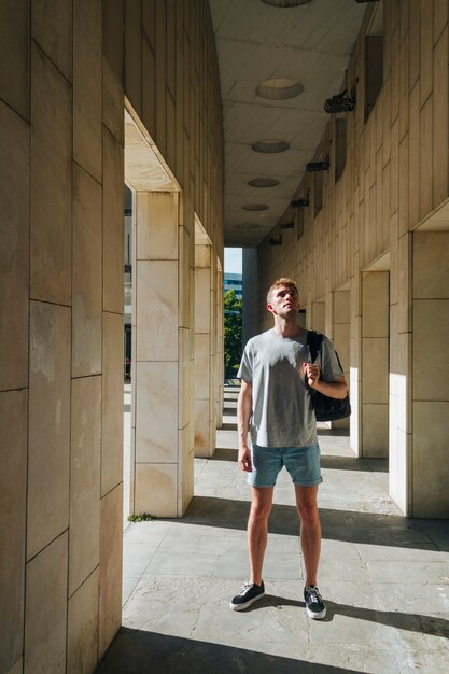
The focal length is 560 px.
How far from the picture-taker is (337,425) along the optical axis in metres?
12.3

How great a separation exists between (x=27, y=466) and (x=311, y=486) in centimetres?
207

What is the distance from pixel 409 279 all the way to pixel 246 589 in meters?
3.72

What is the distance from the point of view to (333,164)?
40.0 ft

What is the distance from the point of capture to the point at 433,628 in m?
3.53

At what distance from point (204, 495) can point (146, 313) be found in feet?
7.70

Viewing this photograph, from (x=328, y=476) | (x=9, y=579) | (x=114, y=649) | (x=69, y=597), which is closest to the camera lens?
(x=9, y=579)

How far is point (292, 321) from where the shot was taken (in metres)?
3.76

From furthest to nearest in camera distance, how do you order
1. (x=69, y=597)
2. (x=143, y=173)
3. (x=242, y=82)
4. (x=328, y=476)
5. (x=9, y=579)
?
1. (x=242, y=82)
2. (x=328, y=476)
3. (x=143, y=173)
4. (x=69, y=597)
5. (x=9, y=579)

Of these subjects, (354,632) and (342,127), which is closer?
(354,632)

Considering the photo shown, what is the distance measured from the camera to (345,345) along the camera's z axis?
12188mm

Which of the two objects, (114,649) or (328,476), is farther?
(328,476)

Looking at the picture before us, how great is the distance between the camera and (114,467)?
11.2 ft

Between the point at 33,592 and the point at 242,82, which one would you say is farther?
the point at 242,82

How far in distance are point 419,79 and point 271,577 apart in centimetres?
492

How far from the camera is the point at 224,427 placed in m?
12.7

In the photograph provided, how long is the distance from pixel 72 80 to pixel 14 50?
0.61 m

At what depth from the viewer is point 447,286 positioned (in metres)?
5.96

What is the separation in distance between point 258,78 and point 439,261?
700 centimetres

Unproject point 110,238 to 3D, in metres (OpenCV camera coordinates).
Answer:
(-0.68, -0.59, 3.34)

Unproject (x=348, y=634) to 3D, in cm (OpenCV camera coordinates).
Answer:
(76, 182, 343)

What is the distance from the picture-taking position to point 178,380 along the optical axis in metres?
5.77

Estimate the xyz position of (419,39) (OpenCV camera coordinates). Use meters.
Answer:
(1.97, -3.00, 5.66)
